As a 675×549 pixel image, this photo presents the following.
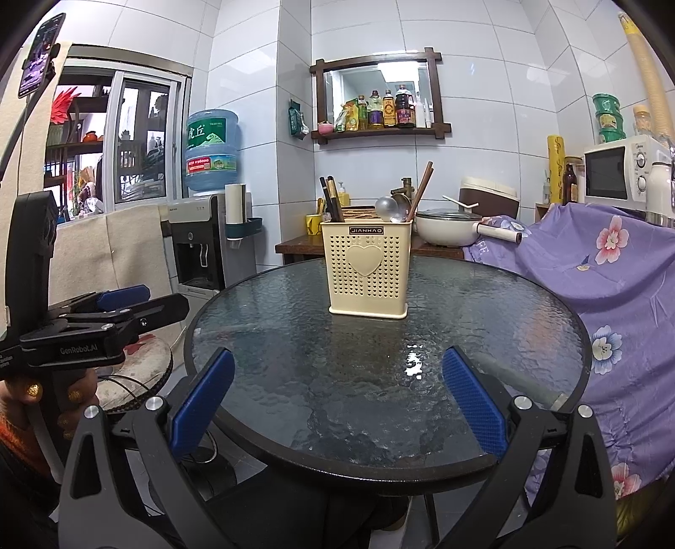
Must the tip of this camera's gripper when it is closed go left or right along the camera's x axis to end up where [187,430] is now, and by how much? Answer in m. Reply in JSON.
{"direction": "left", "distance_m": 0.050}

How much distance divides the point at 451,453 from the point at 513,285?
0.51m

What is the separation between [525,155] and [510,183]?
0.662 feet

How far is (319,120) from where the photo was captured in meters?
1.35

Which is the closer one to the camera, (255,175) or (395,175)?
(255,175)

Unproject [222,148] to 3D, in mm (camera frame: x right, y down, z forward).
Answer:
(-522, -568, 998)

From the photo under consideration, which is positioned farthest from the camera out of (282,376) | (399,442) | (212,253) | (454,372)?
(212,253)

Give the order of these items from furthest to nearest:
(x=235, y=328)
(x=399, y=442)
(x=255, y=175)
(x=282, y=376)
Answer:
(x=255, y=175), (x=235, y=328), (x=282, y=376), (x=399, y=442)

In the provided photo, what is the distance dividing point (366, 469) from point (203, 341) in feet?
1.04

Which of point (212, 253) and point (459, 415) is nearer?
point (459, 415)

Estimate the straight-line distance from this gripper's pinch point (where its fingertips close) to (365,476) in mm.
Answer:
120

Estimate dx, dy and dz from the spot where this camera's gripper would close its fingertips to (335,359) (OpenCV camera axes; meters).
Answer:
(-0.004, 0.074, 0.195)

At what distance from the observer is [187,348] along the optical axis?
0.34m

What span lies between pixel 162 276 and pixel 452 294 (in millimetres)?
1243

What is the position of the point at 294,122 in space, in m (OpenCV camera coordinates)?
(-0.216, -0.758, 1.132)

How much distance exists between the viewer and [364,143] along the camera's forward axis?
1.33 metres

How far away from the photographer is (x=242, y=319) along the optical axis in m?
0.44

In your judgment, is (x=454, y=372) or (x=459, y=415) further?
(x=459, y=415)

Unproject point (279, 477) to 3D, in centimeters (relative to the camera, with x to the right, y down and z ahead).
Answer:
(-6.8, 23.8, 23.0)

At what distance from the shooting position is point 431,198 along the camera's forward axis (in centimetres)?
129.7

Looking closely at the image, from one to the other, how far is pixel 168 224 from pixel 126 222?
0.24 m

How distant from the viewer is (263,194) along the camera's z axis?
46.23 inches

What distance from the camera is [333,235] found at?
41.3cm

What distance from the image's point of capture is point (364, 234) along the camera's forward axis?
1.299 ft

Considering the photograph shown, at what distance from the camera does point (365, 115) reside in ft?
3.99

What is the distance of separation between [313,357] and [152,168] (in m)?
1.33

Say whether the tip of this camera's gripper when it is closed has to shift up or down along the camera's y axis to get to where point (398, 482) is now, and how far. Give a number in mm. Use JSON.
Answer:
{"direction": "down", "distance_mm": 119}
